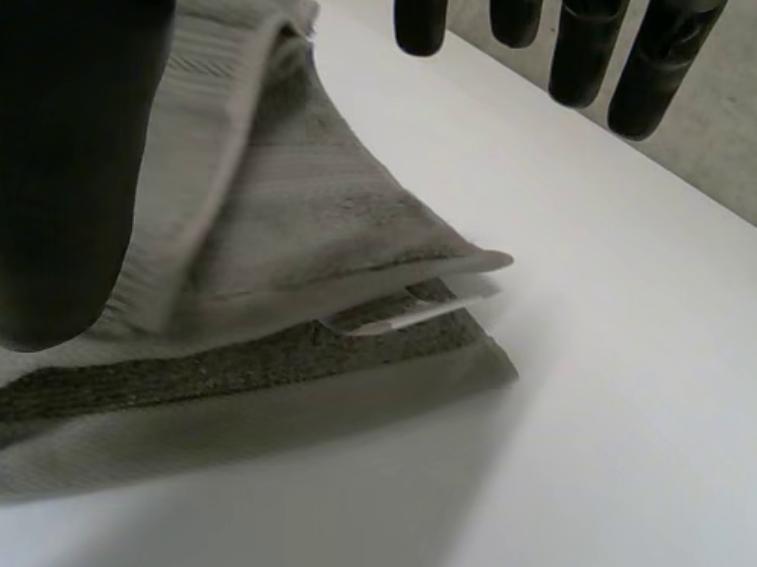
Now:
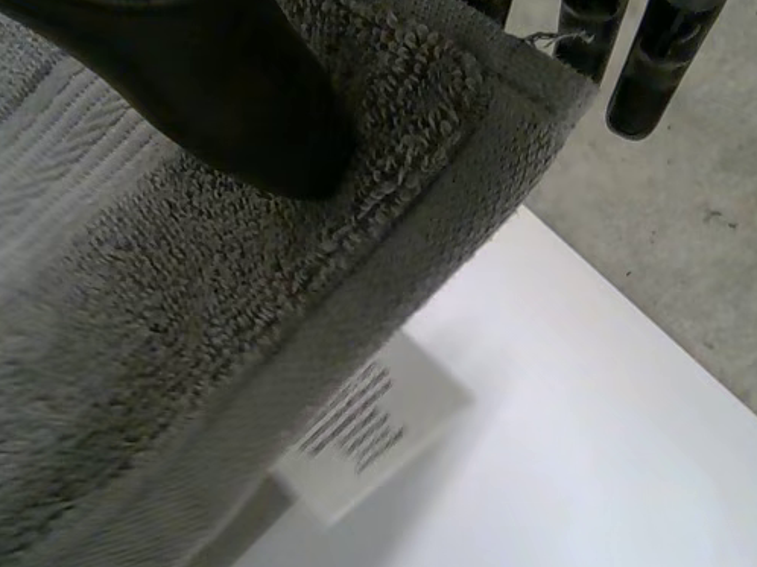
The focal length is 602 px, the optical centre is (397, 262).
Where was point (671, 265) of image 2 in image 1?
out of view
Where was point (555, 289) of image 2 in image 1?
[721, 246]
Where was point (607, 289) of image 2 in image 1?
out of view
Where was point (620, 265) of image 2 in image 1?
out of view
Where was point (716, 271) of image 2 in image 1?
out of view
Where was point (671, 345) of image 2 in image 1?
out of view
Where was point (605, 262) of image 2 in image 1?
[756, 212]
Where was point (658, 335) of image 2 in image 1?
out of view
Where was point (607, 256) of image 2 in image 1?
out of view
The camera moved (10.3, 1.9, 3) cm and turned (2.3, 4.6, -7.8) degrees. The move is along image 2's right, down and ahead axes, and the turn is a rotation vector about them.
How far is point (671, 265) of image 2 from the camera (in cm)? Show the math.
Match in image 1: out of view, so can't triangulate
Estimated depth ≈ 54.5 cm
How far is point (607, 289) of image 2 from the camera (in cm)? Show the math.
Match in image 1: out of view, so can't triangulate
Estimated depth ≈ 54.9 cm
